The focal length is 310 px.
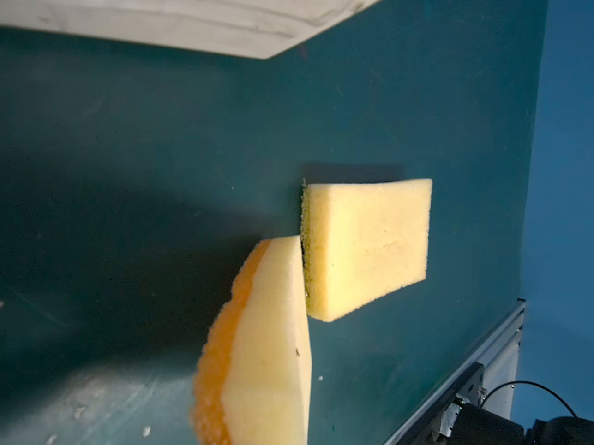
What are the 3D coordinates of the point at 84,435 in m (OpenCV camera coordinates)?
(-0.081, 0.076, 0.101)

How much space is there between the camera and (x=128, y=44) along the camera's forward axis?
0.356 ft

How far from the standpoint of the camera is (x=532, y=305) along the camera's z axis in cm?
54.7

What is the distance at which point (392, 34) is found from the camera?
225mm

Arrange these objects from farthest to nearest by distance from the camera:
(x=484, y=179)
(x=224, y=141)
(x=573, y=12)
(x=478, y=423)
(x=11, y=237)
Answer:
(x=573, y=12), (x=484, y=179), (x=478, y=423), (x=224, y=141), (x=11, y=237)

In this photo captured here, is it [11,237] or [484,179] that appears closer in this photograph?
[11,237]

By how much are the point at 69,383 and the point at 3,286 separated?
0.040m

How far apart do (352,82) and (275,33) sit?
3.54 inches

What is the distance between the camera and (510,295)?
50.5cm

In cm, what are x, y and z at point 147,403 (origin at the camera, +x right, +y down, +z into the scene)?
(-6.4, 7.2, 11.8)

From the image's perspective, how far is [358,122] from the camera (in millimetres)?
207

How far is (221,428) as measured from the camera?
6.3cm

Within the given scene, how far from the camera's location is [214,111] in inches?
5.29

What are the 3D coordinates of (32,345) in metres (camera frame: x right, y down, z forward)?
(-0.089, 0.038, 0.089)

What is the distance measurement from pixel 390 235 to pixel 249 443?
0.163 metres

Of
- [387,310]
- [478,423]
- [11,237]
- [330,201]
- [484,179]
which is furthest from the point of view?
[484,179]

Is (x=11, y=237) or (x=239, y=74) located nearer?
(x=11, y=237)

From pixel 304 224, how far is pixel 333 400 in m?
0.126

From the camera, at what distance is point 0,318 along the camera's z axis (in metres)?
0.083

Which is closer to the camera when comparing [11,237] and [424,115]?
[11,237]

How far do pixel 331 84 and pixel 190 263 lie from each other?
12.3cm

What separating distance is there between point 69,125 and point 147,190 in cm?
3.1

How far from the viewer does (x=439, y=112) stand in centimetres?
28.2
